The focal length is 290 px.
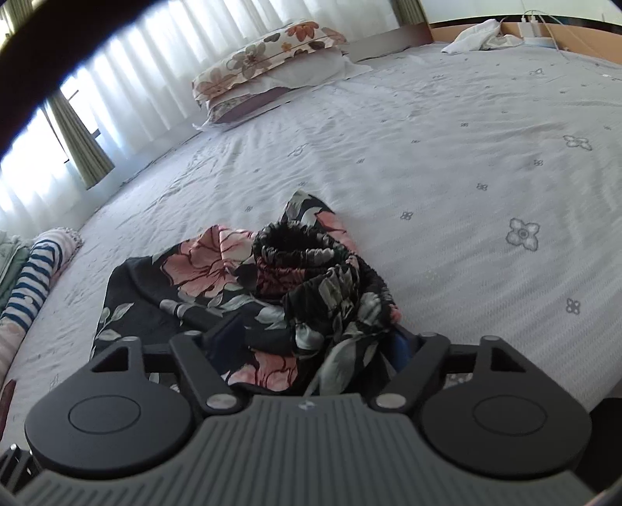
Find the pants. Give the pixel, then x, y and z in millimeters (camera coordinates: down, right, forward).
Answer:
[218,265], at (18, -87, 274)

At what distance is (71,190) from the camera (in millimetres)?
1315

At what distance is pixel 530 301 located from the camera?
0.13 m

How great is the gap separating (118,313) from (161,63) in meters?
1.65

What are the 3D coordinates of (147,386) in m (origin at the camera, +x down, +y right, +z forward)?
(0.033, -0.038, 0.055)

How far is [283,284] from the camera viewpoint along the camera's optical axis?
0.18m

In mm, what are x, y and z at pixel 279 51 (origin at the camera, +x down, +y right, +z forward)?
(-820, -120, 1018)

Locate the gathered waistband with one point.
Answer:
[295,245]

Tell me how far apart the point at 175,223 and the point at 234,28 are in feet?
4.65

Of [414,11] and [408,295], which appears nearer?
[408,295]

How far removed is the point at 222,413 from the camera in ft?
0.17

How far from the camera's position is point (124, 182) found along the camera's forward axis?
1.65 m

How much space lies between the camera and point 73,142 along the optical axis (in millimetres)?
1262

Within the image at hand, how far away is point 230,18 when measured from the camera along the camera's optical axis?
1211 millimetres

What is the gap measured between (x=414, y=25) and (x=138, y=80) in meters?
1.71

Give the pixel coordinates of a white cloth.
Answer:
(478, 35)

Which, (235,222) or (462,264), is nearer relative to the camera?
(462,264)

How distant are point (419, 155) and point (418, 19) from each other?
1.60m

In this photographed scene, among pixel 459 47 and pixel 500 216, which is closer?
pixel 500 216

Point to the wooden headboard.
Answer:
(575, 42)

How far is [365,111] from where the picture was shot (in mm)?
572

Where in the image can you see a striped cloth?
(35, 280)
